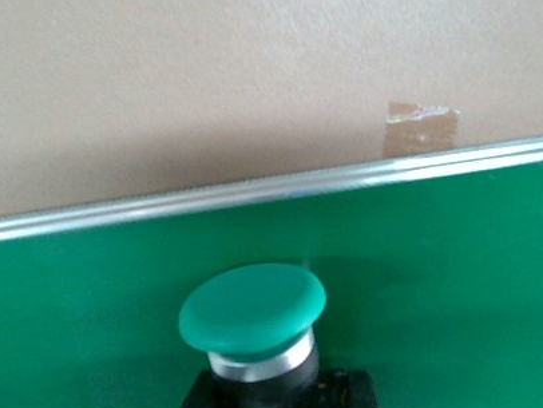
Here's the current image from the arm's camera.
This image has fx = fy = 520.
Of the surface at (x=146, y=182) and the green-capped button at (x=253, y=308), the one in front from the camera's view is the green-capped button at (x=253, y=308).
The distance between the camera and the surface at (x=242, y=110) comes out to 0.213 meters.
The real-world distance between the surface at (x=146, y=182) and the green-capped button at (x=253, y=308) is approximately 0.105 meters.
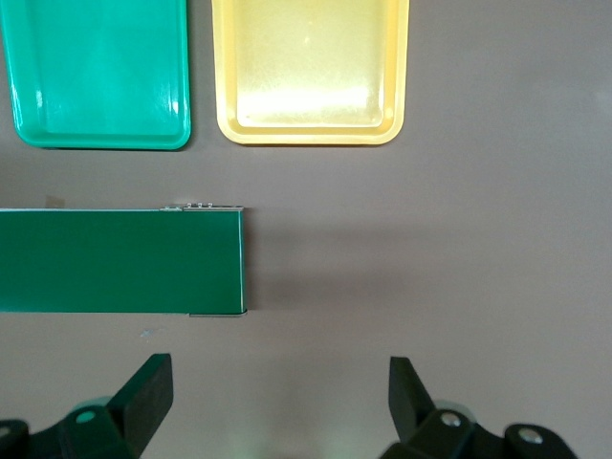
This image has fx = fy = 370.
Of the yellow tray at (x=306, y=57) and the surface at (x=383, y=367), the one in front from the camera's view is the yellow tray at (x=306, y=57).
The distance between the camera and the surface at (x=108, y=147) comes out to 0.537 meters.
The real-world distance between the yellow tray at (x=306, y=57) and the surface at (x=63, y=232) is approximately 0.421 meters.
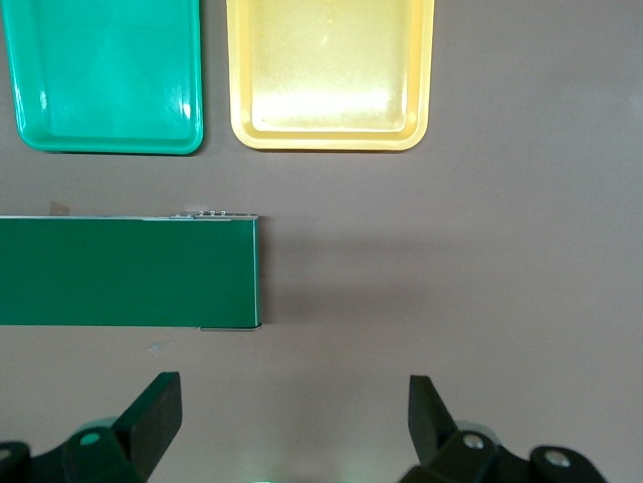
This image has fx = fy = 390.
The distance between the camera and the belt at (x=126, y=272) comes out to 0.517 meters.
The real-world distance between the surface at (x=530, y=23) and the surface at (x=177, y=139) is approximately 0.511 meters.
